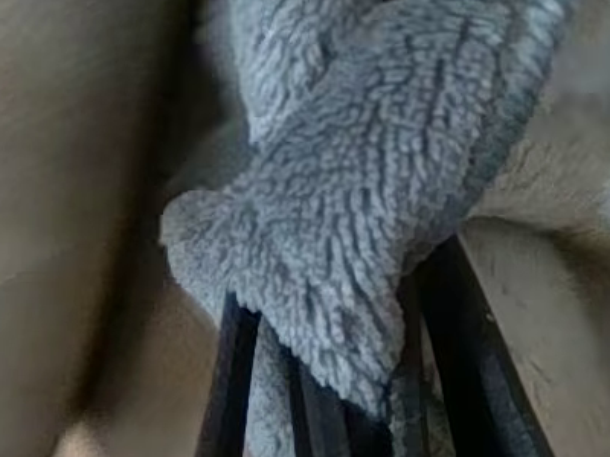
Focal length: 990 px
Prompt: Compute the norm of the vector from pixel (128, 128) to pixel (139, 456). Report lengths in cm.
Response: 18.3 cm.

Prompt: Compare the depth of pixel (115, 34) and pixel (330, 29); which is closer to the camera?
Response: Pixel (330, 29).

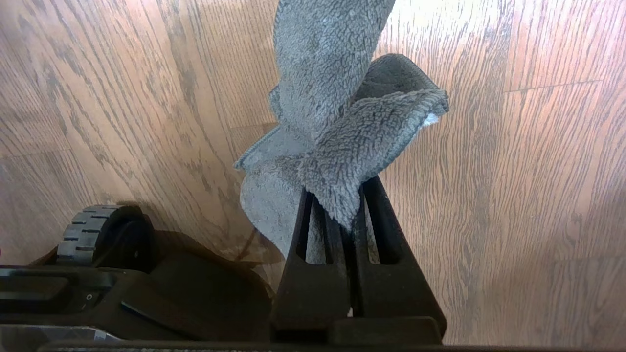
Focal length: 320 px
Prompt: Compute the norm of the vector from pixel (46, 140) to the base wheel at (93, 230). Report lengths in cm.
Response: 17.4 cm.

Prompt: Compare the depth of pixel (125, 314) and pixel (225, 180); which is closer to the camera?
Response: Pixel (125, 314).

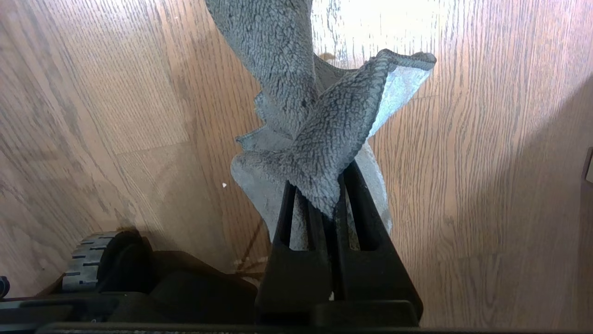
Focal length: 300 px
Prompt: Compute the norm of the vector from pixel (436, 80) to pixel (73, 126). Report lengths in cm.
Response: 54.7 cm.

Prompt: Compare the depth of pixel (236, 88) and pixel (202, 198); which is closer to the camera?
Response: Pixel (236, 88).

